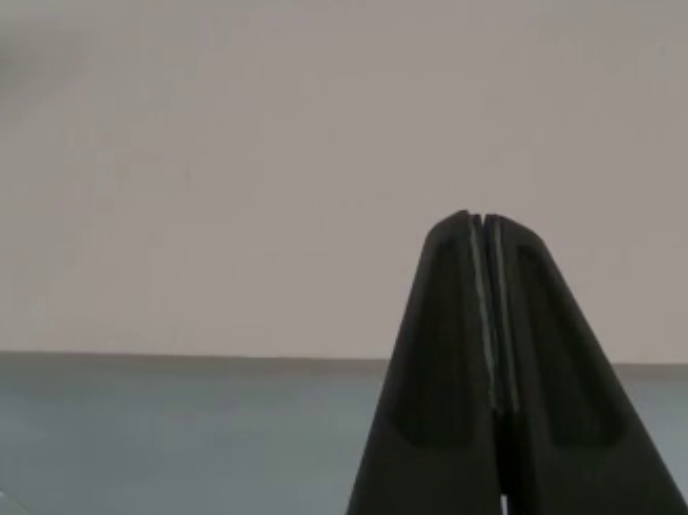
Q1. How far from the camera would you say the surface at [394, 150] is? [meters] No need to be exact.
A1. Estimated at 0.46m.

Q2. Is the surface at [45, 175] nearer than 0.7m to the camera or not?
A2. yes

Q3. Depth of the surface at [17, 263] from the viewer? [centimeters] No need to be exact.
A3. It's roughly 43cm from the lens.

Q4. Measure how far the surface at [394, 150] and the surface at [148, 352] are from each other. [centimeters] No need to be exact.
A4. About 20cm apart.

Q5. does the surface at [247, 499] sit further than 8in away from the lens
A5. yes

